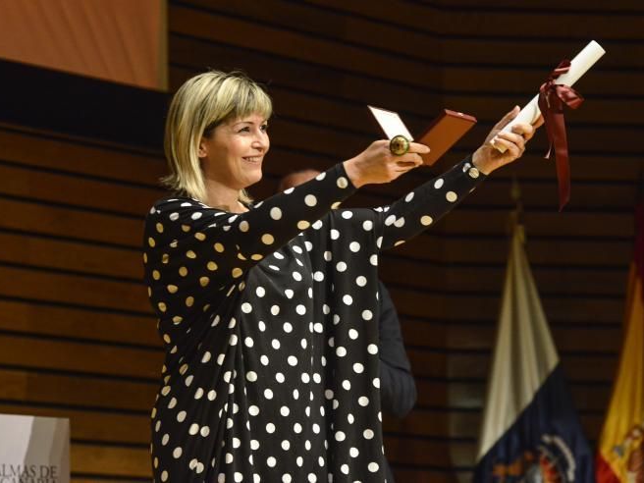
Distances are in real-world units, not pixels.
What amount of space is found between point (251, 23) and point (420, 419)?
1.91 meters

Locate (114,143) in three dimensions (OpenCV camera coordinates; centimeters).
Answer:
(-78, -37, 945)

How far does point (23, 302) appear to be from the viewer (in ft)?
29.6

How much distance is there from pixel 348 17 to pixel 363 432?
6.57 metres

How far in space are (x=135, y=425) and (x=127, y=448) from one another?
103mm

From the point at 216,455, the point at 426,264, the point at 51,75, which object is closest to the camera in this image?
the point at 216,455

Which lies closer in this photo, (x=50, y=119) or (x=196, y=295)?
(x=196, y=295)

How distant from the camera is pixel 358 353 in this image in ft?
15.1

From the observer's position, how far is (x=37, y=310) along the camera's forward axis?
908cm

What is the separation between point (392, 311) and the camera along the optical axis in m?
8.01

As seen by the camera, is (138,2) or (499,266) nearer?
(138,2)

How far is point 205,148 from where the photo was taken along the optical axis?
472cm

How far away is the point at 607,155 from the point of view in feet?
37.2

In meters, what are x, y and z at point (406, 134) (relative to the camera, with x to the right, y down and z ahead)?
(0.14, -0.17, 4.09)

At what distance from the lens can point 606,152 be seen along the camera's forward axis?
11318 mm

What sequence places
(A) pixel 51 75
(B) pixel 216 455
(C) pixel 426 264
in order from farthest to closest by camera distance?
(C) pixel 426 264
(A) pixel 51 75
(B) pixel 216 455

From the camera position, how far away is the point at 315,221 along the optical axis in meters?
4.18

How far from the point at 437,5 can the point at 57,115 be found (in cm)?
293

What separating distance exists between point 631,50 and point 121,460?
343 cm

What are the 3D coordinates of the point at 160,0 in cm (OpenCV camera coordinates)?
(-57, -85, 884)

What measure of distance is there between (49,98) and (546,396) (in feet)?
8.45

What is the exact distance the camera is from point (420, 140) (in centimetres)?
421

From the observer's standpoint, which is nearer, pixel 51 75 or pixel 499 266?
pixel 51 75
